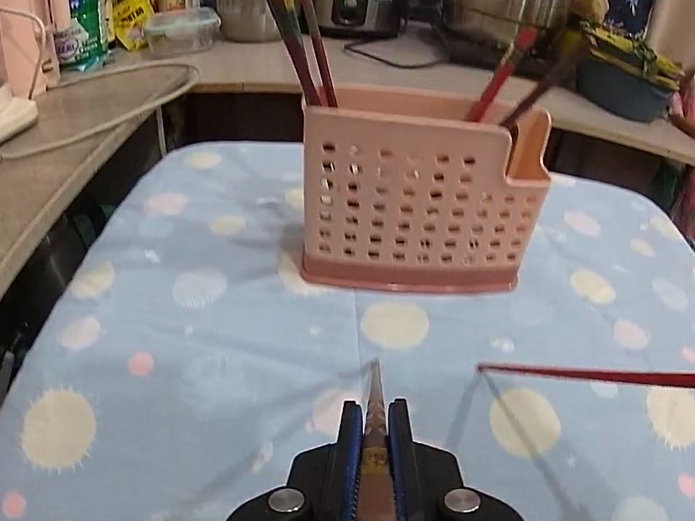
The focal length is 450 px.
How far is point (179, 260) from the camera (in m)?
0.361
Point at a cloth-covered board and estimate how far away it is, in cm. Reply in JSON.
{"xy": [168, 394], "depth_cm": 26.9}
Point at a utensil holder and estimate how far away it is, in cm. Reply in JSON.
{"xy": [415, 203], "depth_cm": 30.7}
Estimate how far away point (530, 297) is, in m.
0.370
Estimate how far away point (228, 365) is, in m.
0.292
